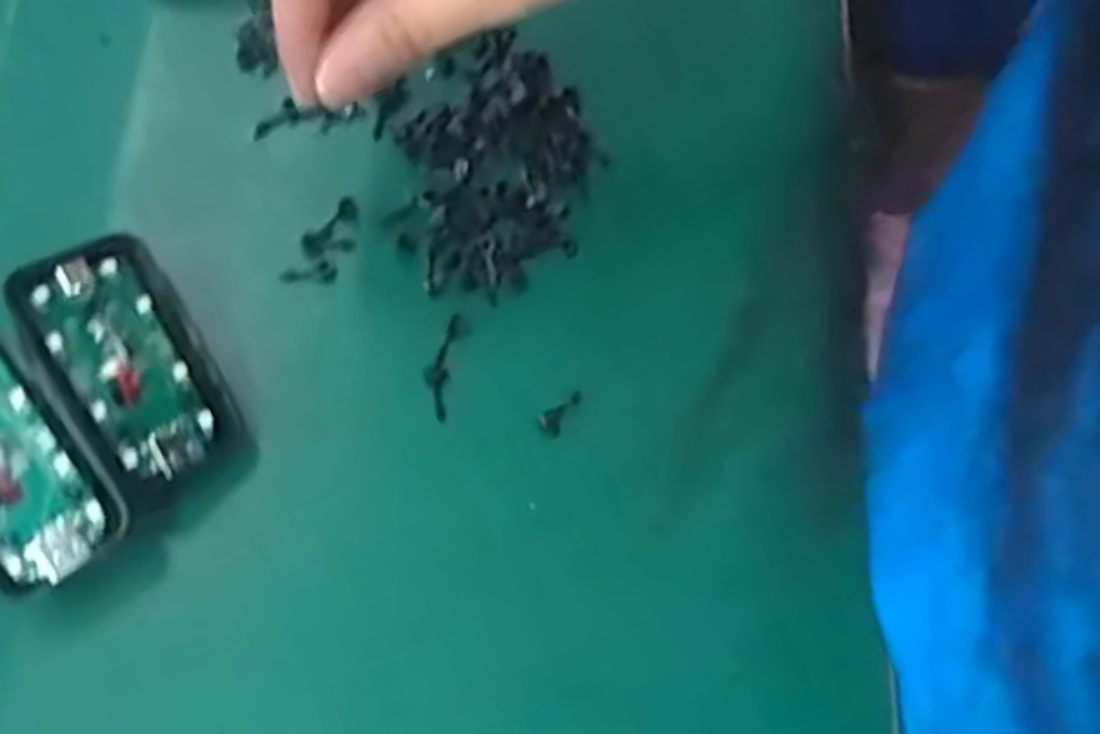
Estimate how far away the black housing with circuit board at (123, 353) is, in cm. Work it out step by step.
Edge pixels: (56, 254), (201, 473)
True size ≈ 7.5 cm
Size in pixels = √((201 - 56)² + (473 - 254)²) = 263 px
Focal length ≈ 1100 px
Depth = focal length × true size / size in pixels = 1100 × 7.5 / 263 = 31.4 cm
